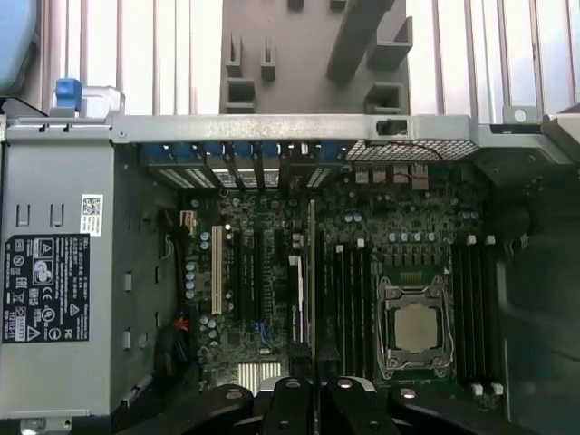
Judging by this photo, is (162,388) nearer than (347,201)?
Yes

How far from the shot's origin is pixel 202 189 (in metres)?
0.364

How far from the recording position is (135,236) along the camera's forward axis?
25.7cm

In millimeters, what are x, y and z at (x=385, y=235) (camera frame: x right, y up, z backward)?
(100, -13, -372)

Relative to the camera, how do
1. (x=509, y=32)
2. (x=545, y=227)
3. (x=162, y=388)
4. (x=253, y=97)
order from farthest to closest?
1. (x=509, y=32)
2. (x=253, y=97)
3. (x=545, y=227)
4. (x=162, y=388)

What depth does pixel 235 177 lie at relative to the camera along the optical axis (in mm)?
312

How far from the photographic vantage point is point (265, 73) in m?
0.380

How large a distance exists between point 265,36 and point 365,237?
24.6 cm

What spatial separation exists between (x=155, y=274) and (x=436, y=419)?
0.252 metres

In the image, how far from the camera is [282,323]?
360mm

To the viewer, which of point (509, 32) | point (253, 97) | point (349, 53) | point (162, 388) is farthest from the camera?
point (509, 32)

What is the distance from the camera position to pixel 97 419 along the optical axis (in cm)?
20.8

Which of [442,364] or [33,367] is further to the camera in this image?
[442,364]

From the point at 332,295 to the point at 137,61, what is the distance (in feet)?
1.083

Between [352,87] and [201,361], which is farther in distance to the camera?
[352,87]

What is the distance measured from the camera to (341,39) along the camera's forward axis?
0.327 meters

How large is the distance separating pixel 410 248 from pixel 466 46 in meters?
0.247

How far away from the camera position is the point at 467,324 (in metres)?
0.366

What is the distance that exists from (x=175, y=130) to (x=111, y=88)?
79mm

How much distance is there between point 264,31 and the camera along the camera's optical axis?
39.4 centimetres

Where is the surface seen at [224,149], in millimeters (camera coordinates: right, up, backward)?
(-45, 51, -254)

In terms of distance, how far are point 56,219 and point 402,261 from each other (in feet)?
0.995

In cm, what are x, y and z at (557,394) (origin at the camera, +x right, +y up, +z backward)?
(22.2, -14.1, -29.2)
